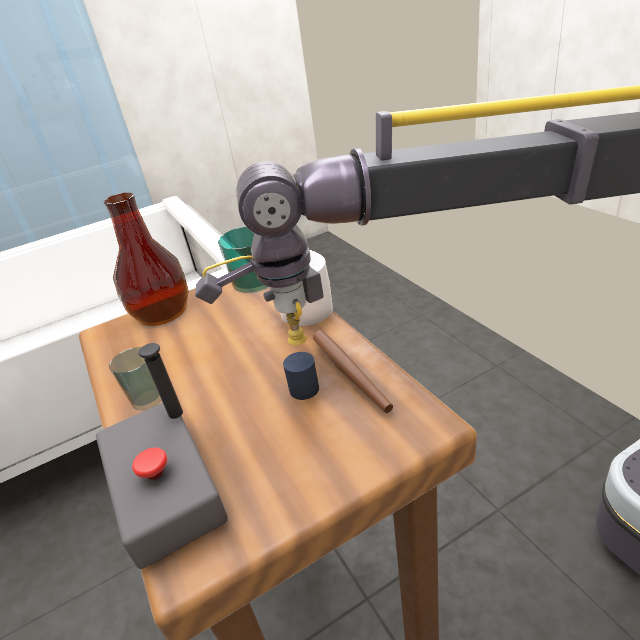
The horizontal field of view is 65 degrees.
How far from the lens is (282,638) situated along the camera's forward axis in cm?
123.3

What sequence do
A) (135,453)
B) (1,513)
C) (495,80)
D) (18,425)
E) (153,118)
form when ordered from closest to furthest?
1. (135,453)
2. (18,425)
3. (1,513)
4. (153,118)
5. (495,80)

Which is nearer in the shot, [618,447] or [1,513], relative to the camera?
[618,447]

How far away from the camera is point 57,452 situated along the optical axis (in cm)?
156.3

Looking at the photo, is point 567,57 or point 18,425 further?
point 567,57

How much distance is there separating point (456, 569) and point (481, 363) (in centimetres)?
84.3

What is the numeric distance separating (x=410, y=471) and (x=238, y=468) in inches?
7.95

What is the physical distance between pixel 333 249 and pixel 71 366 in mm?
1758

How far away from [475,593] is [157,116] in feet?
7.579

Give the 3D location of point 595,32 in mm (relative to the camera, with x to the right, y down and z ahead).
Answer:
(1372, -1432, 2501)

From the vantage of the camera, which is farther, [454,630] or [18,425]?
[18,425]

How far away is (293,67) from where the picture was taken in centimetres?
259.5

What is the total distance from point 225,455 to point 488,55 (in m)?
3.288

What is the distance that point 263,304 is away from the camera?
0.898m

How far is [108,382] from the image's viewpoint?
773mm

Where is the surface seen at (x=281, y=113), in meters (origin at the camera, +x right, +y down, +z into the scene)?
(-0.205, -1.098, 2.671)

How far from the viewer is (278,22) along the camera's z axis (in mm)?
2463

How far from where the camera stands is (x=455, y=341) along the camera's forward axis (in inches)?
81.92

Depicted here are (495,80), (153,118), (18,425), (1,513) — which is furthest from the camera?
(495,80)

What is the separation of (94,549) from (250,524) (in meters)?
1.242

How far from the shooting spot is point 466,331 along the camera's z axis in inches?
83.66

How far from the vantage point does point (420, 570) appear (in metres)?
0.759

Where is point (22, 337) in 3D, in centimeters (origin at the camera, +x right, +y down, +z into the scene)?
(-125.8, 7.4, 212.5)
